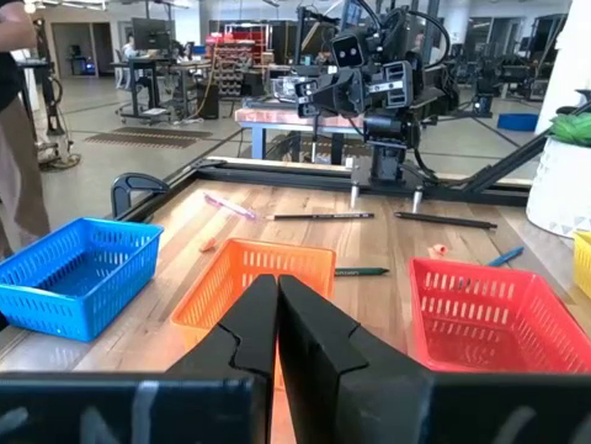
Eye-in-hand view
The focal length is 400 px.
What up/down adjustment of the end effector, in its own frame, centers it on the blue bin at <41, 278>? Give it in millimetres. 137 down
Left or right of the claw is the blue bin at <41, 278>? left
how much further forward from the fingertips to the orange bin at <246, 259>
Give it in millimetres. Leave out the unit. 281
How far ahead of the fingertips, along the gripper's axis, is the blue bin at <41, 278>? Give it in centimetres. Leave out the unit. 27.2
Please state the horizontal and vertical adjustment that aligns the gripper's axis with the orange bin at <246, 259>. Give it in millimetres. 10 to the left, 119 down
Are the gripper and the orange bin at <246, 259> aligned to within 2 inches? No.
